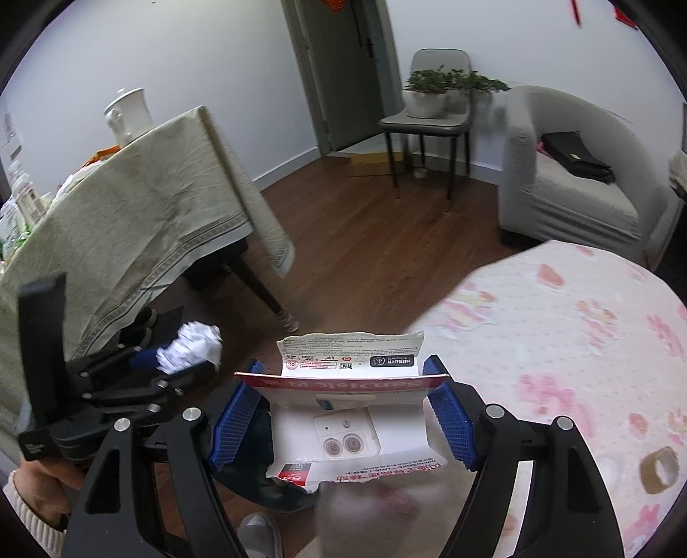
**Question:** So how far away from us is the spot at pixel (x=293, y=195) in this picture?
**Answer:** 163.3 cm

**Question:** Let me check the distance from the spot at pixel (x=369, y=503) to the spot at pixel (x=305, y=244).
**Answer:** 116.0 cm

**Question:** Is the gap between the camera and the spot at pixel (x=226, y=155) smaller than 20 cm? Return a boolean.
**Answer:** False

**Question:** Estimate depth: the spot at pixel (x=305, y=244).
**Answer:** 121.0 cm

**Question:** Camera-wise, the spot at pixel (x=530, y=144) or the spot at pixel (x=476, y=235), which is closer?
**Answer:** The spot at pixel (x=530, y=144)

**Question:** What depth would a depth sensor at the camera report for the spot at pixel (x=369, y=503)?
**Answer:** 11.7 cm

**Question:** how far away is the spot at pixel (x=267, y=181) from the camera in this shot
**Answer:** 184.4 cm

